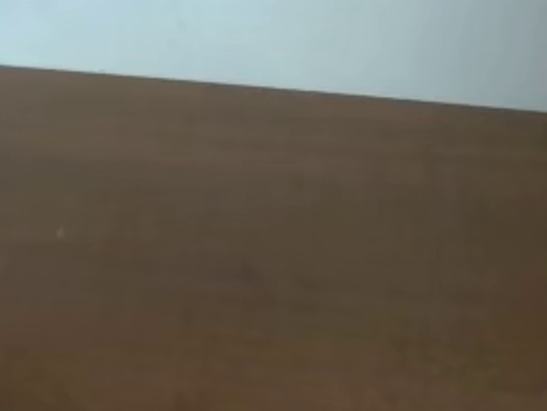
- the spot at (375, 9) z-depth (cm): 58.8
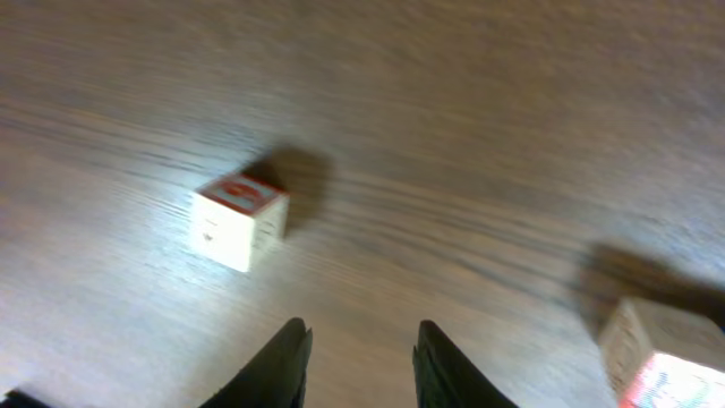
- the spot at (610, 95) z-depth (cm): 11.9
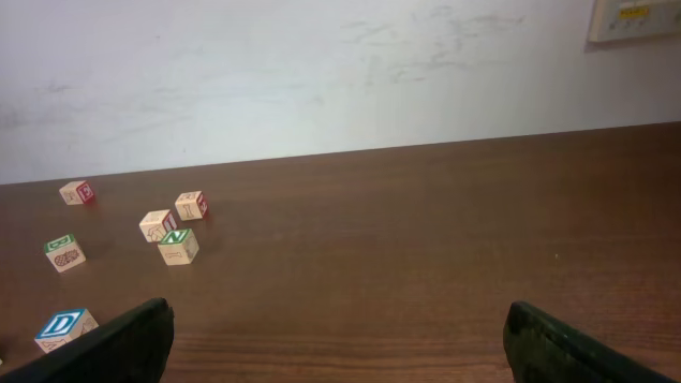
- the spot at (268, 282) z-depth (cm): 36.0
